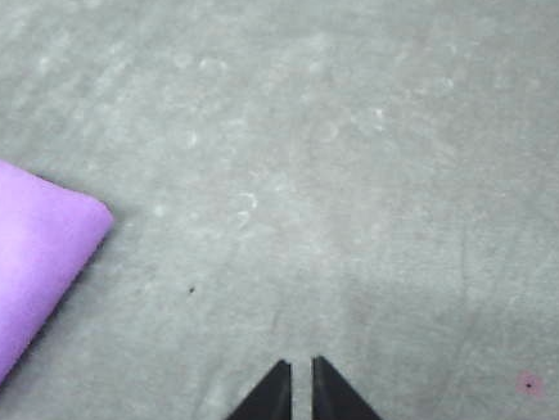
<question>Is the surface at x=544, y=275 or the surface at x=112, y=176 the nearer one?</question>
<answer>It's the surface at x=544, y=275.</answer>
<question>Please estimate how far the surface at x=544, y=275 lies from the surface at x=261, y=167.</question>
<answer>Roughly 15.5 cm in a straight line.</answer>
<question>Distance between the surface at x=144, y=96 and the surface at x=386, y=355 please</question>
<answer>I'd say 23.1 cm.</answer>
